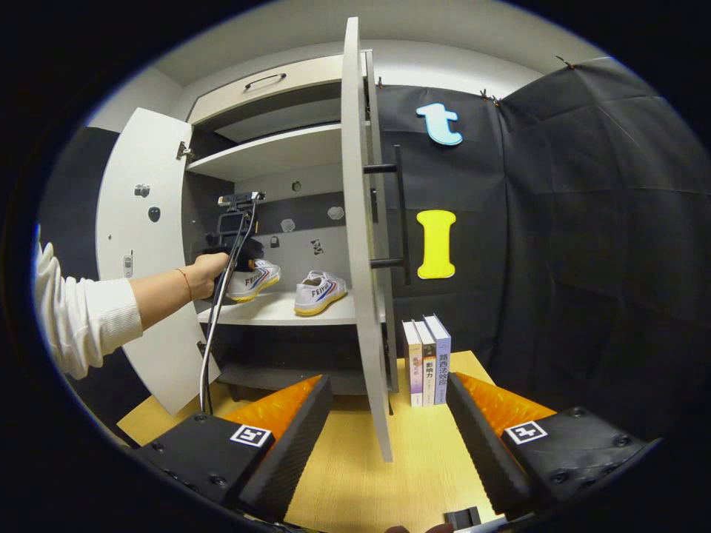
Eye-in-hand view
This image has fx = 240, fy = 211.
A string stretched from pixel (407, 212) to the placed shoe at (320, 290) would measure 59.6 cm.
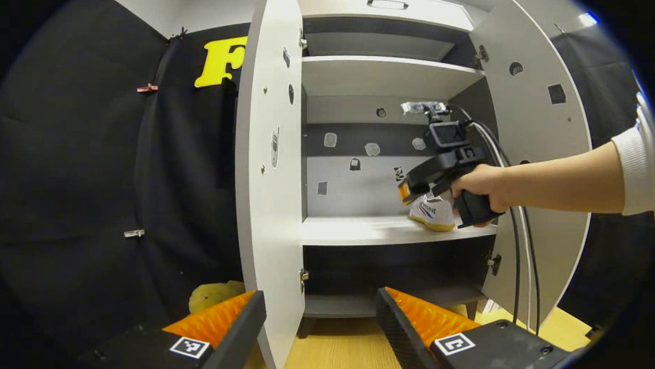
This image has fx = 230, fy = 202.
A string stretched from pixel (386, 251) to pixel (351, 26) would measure 79.8 cm.
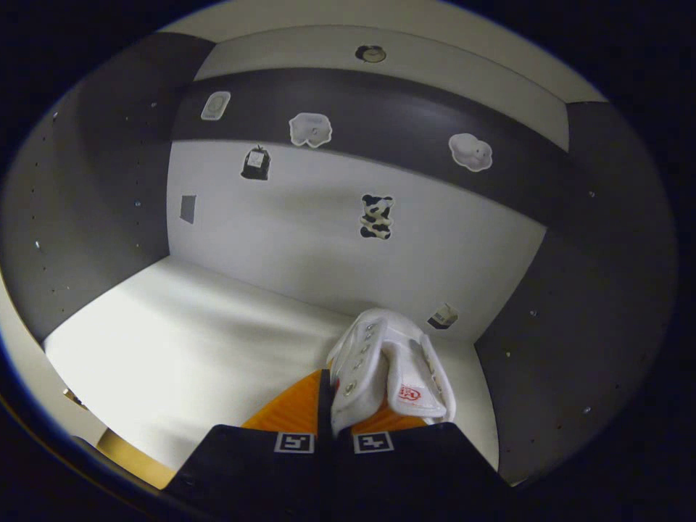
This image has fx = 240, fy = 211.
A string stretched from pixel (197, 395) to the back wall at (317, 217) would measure 23.4 cm.
